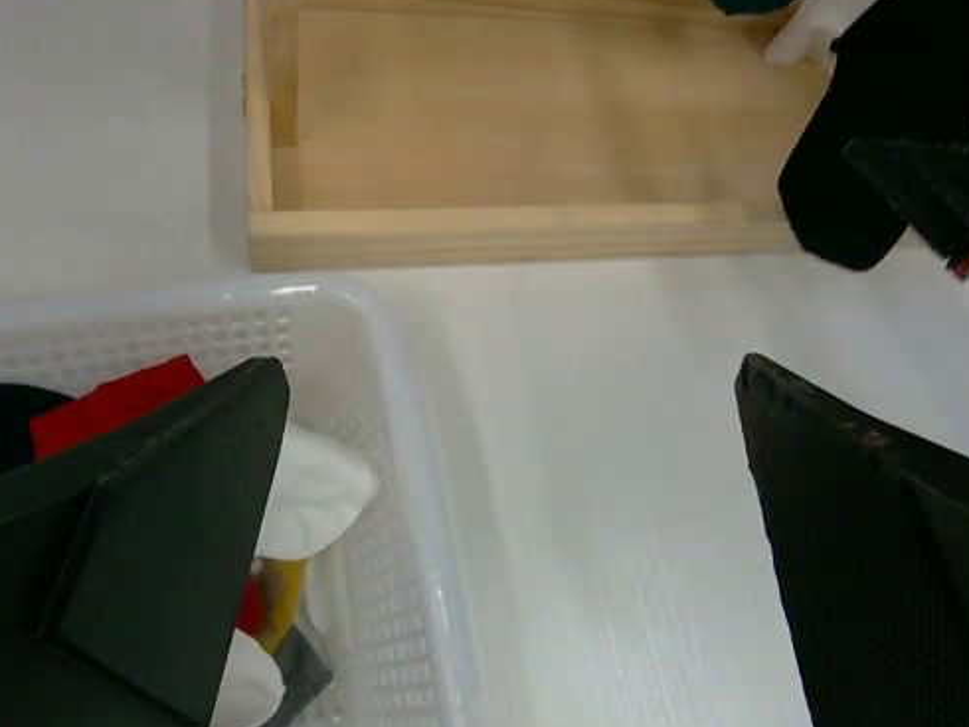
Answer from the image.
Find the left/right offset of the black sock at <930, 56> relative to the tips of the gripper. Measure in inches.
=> 8.7 to the right
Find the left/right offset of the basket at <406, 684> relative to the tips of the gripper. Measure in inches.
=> 1.7 to the left
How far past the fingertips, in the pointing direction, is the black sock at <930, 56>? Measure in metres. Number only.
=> 0.263
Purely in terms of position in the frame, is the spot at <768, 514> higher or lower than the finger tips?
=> lower
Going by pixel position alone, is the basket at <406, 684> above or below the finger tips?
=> below
